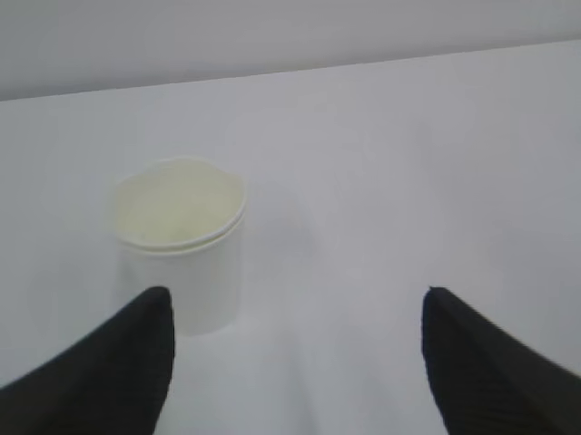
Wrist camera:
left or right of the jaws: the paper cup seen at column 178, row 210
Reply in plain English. Horizontally, the paper cup seen at column 178, row 210 is offset from the gripper to the left.
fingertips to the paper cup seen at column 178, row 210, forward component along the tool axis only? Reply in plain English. Along the tool axis, the paper cup seen at column 178, row 210 sits beyond the tool tip by 0.137 meters.
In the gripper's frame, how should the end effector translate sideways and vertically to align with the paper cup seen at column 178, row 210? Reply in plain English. To center the paper cup seen at column 178, row 210 on the tool axis, the gripper moves 0.068 meters left and 0.024 meters down.
